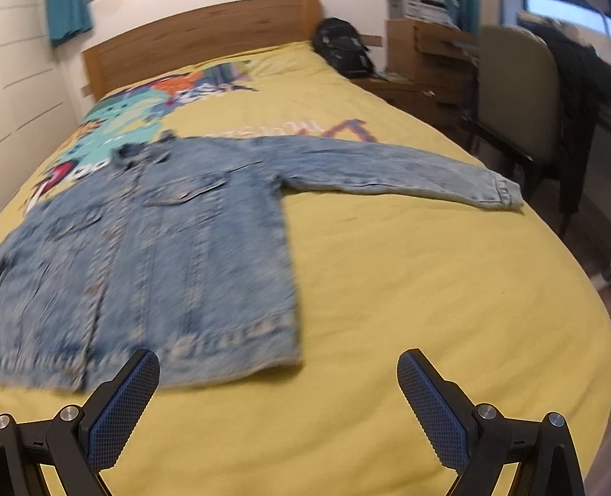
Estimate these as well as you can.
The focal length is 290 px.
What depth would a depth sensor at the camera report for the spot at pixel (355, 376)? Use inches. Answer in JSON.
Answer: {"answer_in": 7.1}
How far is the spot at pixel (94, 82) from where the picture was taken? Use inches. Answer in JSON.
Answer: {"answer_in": 49.7}
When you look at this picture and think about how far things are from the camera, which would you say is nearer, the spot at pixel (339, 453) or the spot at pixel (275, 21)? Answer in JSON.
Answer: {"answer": "spot at pixel (339, 453)"}
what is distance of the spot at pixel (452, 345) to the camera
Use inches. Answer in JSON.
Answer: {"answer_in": 7.5}
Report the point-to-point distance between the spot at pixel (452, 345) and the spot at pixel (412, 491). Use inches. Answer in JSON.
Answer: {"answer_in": 4.4}
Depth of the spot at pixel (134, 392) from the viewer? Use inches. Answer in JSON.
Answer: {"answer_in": 2.8}
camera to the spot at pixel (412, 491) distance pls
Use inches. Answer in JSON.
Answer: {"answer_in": 4.6}
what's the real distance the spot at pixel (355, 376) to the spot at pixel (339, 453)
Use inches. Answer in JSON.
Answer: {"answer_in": 2.2}
